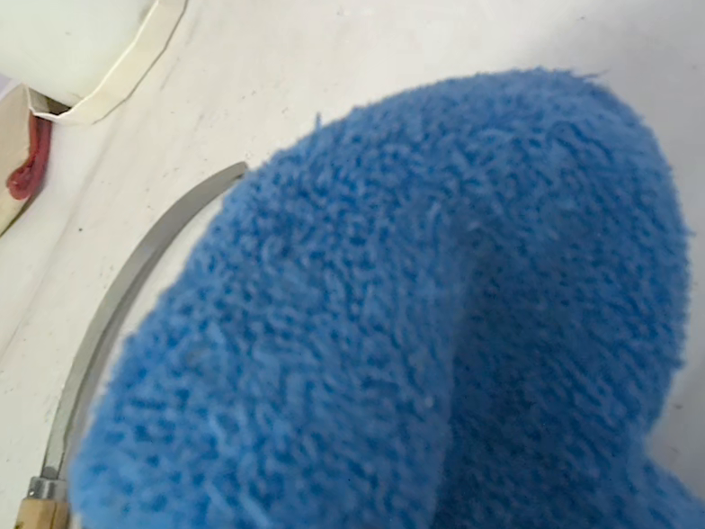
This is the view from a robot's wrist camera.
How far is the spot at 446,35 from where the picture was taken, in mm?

Roughly 227 mm.

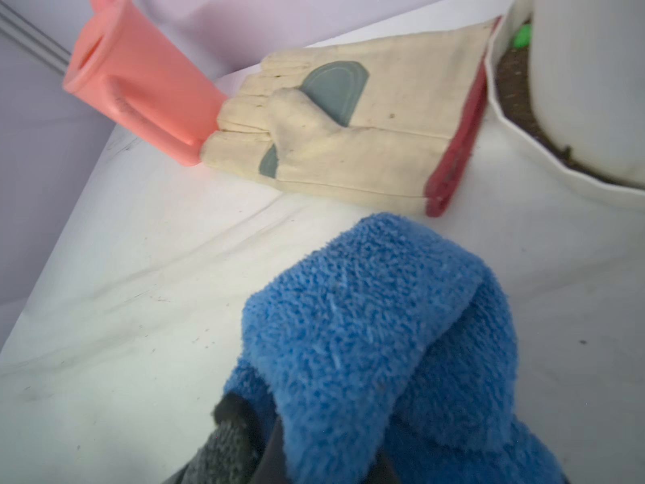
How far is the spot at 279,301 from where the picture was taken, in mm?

Roughly 77 mm.

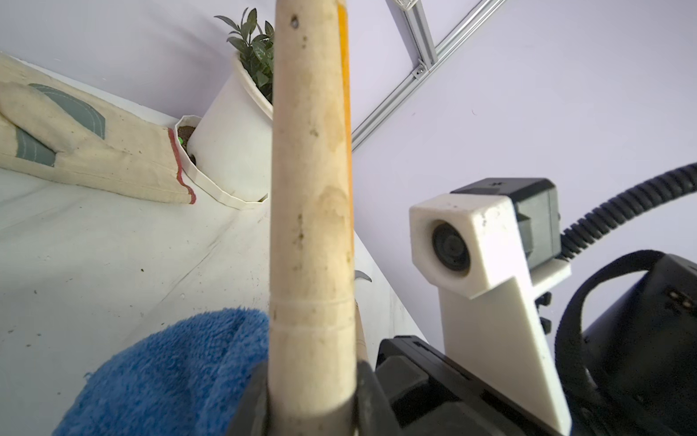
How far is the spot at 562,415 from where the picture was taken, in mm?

Roughly 116 mm.

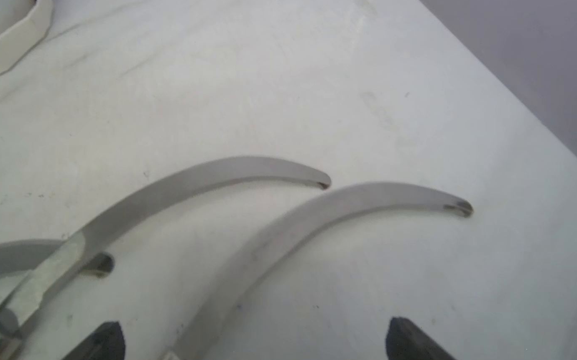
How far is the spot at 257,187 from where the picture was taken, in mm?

Roughly 158 mm.

